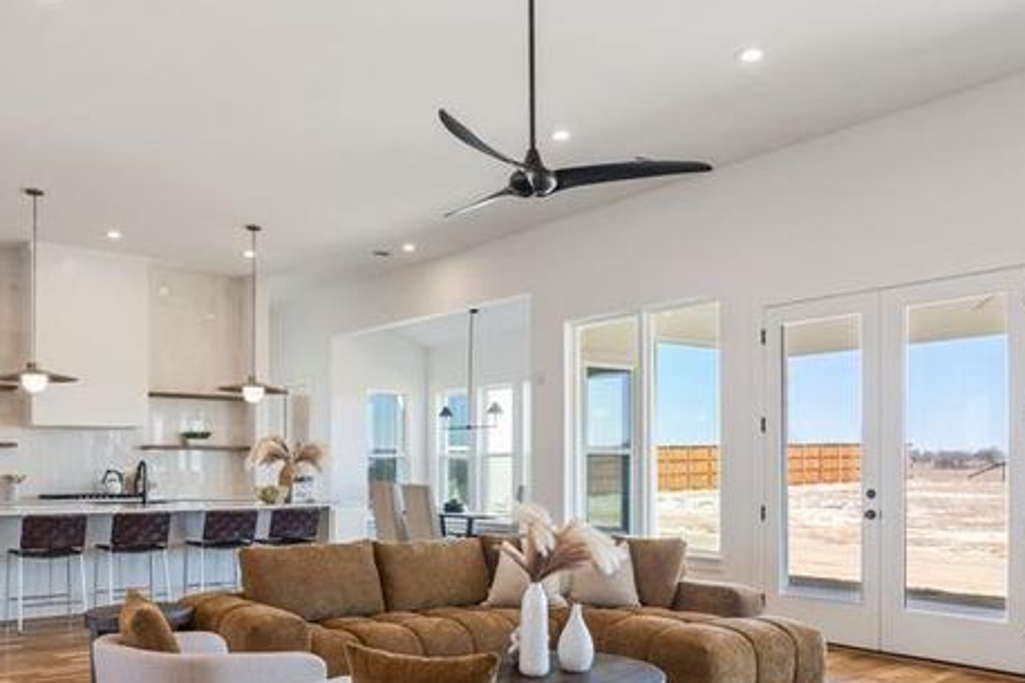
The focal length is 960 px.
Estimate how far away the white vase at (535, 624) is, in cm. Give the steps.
Edges: (533, 582), (533, 677)
True size ~ 39.1 cm
Size in pixels = 677 - 582 = 95 px
Depth = focal length * true size / size in pixels = 960 * 39.1 / 95 = 395.1 cm
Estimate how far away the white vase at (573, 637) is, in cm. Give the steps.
Edges: (575, 602), (575, 673)
True size ~ 29.5 cm
Size in pixels = 673 - 602 = 71 px
Depth = focal length * true size / size in pixels = 960 * 29.5 / 71 = 398.9 cm
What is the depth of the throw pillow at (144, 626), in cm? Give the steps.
Edges: (140, 592), (140, 650)
True size ~ 20.2 cm
Size in pixels = 650 - 592 = 58 px
Depth = focal length * true size / size in pixels = 960 * 20.2 / 58 = 334.3 cm
